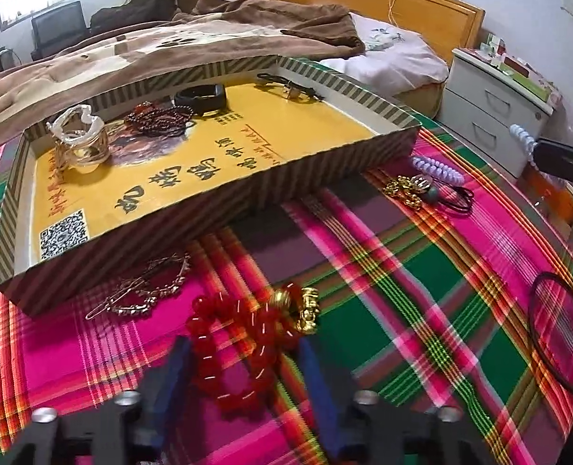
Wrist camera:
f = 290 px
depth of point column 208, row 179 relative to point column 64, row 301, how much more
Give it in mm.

about 71 mm

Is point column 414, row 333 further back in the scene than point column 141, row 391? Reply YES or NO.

YES

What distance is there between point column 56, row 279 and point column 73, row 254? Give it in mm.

about 19 mm

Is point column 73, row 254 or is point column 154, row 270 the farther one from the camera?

point column 154, row 270

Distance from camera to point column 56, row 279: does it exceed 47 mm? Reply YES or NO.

YES

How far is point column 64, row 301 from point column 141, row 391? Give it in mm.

about 93 mm

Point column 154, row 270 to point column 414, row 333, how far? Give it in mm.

about 142 mm

